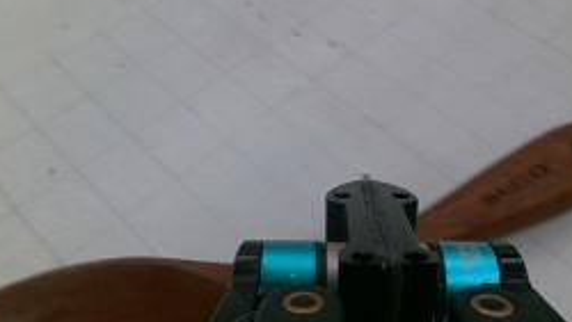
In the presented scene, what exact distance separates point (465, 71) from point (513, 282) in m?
0.12

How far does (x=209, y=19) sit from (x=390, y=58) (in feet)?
0.23

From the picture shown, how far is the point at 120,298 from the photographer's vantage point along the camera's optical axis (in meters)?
0.10

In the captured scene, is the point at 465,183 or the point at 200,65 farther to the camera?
the point at 200,65

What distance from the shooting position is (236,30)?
0.634 ft

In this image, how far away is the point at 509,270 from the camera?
7.4 cm

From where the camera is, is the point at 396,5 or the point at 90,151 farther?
the point at 396,5

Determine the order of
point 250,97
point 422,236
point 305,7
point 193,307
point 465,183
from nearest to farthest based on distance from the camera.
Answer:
1. point 193,307
2. point 422,236
3. point 465,183
4. point 250,97
5. point 305,7

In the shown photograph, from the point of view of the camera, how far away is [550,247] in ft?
0.45

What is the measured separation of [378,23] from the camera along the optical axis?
0.20m

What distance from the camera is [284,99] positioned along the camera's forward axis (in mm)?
172

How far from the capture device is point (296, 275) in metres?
0.08

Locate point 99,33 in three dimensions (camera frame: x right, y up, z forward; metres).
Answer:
(-0.068, 0.047, 0.193)

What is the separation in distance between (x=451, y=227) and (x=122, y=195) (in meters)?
0.09

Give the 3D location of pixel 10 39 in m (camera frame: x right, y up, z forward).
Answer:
(-0.100, 0.044, 0.190)

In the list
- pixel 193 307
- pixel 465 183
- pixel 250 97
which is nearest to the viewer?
pixel 193 307

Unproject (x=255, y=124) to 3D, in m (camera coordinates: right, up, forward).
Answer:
(-0.010, 0.012, 0.165)

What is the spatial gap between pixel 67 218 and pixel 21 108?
0.05 metres

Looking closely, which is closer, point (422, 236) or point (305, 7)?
point (422, 236)

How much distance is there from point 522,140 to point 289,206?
81 mm

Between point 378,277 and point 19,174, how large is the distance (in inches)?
4.88

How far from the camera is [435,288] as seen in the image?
73 mm

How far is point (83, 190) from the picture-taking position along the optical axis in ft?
0.49
